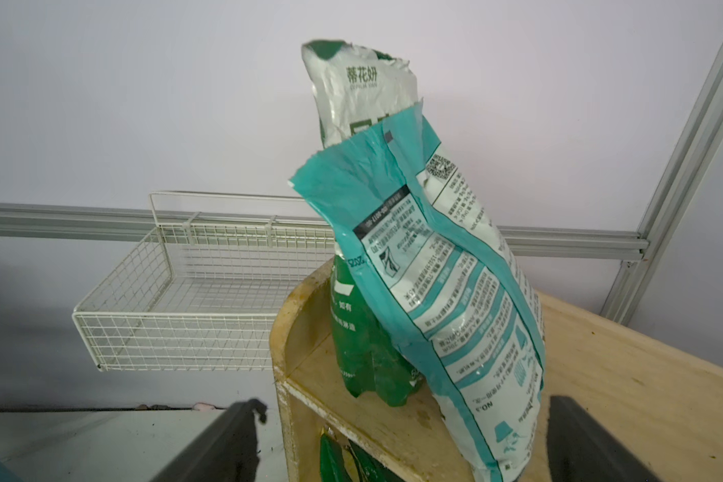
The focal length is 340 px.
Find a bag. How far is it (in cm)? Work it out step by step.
Pixel: (453, 301)
Edges: (354, 135), (532, 445)
Size in pixels = sqrt((532 - 354)^2 + (445 - 135)^2) = 357 px
Real size ≈ 17.8 cm
Depth = focal length * real size / size in pixels = 340 * 17.8 / 357 = 17.0 cm
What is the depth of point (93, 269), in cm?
49.7
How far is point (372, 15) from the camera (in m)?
0.376
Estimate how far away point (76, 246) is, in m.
0.479
